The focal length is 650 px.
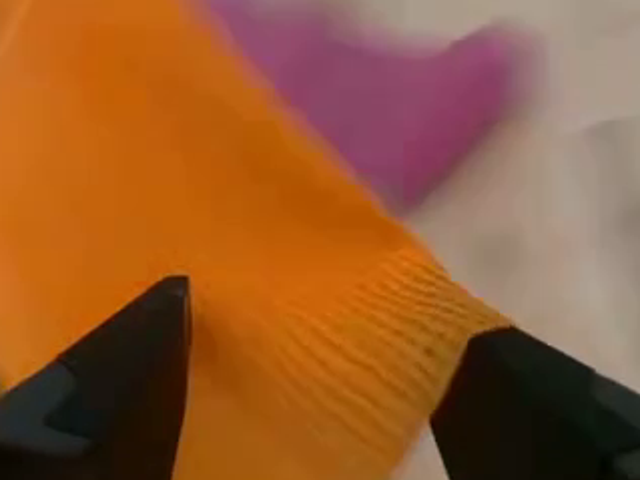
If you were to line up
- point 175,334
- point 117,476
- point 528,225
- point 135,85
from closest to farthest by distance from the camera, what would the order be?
point 117,476 → point 175,334 → point 135,85 → point 528,225

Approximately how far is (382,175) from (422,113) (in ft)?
0.12

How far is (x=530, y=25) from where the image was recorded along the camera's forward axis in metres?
0.37

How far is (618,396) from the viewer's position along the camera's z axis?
0.244 feet

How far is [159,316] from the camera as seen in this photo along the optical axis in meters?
0.09

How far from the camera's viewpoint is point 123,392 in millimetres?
66

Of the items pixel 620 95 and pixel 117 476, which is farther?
pixel 620 95

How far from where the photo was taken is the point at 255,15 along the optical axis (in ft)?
1.53

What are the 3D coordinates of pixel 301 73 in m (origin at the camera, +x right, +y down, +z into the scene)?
(-0.013, -0.109, 0.419)

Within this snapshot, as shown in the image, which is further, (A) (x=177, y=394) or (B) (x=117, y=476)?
(A) (x=177, y=394)

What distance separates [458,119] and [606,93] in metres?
0.07

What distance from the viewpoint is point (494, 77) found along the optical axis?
0.34 meters

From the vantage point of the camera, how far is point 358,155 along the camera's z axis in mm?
339

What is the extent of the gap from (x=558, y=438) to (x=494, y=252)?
259mm

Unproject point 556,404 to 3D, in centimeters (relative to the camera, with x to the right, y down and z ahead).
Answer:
(2.4, 1.7, 7.2)

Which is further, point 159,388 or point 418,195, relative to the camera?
point 418,195

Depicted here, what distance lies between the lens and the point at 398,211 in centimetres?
35.3

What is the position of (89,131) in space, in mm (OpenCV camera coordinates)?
(-45, -21, 122)

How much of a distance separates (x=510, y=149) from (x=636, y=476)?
0.975 ft

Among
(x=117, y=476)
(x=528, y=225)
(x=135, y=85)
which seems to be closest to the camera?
(x=117, y=476)

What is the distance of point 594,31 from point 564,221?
0.11m

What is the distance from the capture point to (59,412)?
2.40 inches

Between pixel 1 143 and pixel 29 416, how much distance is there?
82mm
